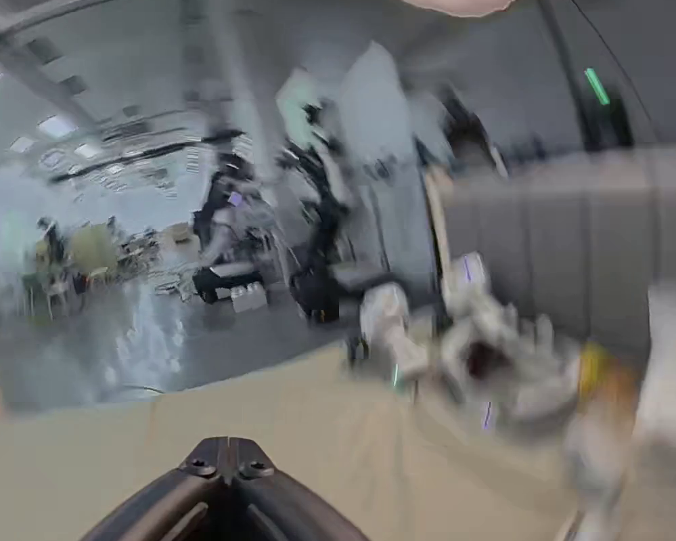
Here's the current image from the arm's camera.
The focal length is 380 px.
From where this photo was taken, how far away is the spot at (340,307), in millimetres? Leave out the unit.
2643

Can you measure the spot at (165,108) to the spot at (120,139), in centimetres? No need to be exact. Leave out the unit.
104

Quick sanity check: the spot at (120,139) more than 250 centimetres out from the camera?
yes

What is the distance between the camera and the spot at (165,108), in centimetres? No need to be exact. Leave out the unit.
626

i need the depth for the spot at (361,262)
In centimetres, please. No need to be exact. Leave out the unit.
285

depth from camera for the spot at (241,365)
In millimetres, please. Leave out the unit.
2188

